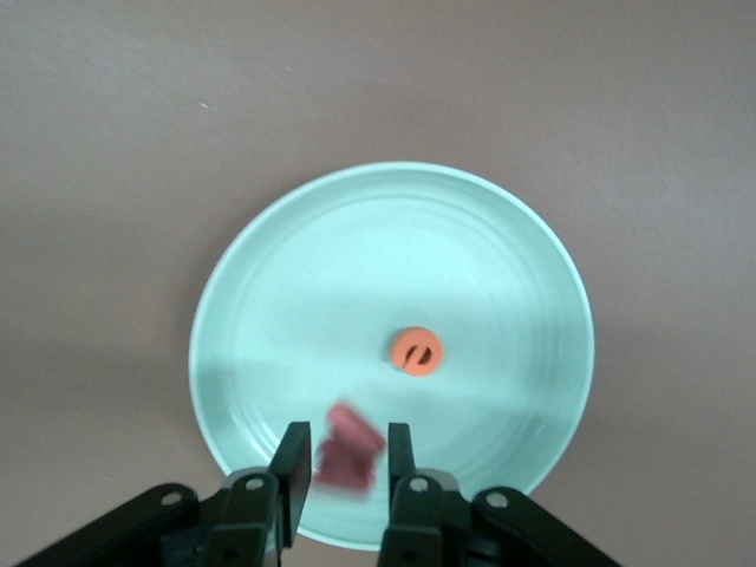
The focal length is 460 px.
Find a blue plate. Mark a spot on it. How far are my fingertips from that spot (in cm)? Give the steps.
Where the fingertips would meet: at (350, 451), depth ≈ 16.4 cm
Blue plate: at (376, 251), depth ≈ 22.9 cm
Ahead = object depth - fingertip depth = 22.9 - 16.4 = 6.5 cm
Right of the fingertips ≈ 0.8 cm
Down from the fingertips ≈ -7.7 cm
Total distance = sqrt(ahead^2 + right^2 + down^2) = sqrt(6.5^2 + 0.8^2 + (-7.7)^2) = 10.1 cm
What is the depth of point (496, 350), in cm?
24.5
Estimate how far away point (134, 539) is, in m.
0.10
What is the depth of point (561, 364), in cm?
24.1
